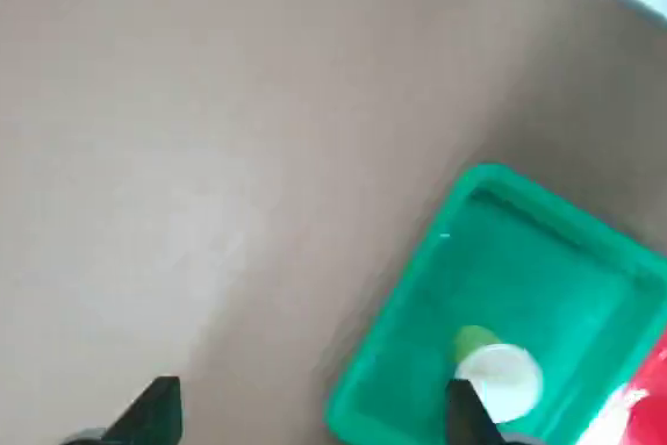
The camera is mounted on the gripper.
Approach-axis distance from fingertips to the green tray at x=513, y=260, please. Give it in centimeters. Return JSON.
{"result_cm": 30.8}
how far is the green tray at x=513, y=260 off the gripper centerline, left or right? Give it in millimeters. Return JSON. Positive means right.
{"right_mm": 180}
